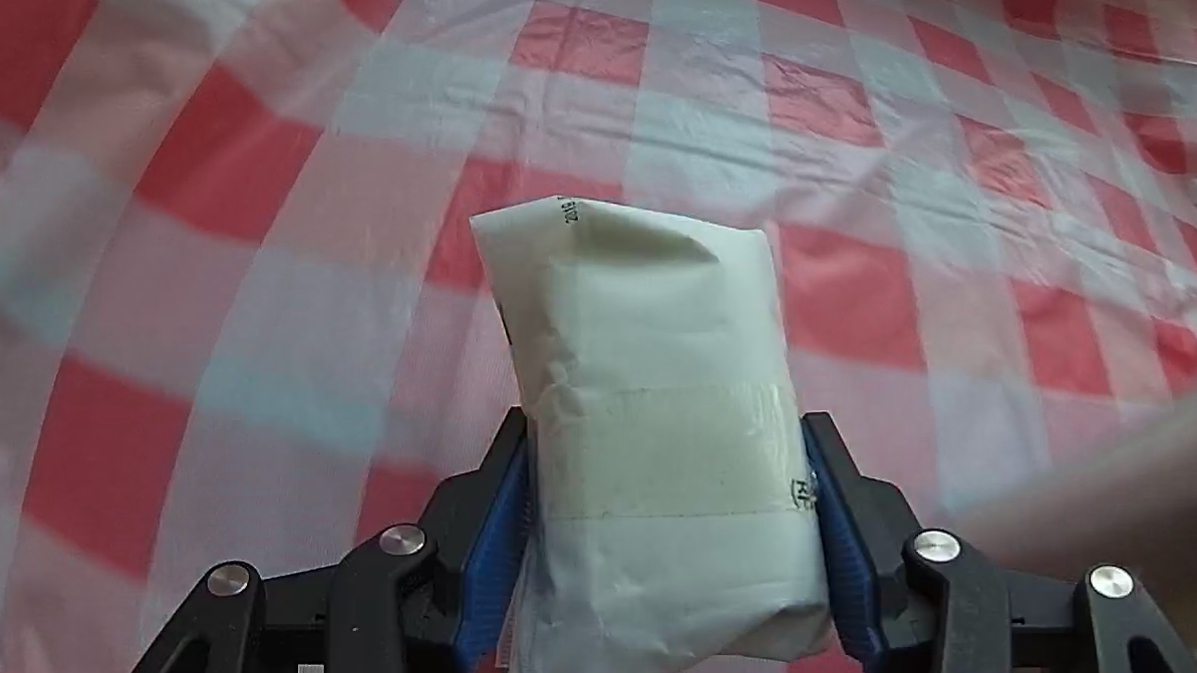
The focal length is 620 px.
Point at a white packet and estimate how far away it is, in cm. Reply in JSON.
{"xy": [674, 547], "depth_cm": 8.5}
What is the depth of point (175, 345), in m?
0.14
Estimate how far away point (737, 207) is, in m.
0.22
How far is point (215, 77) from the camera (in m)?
0.16
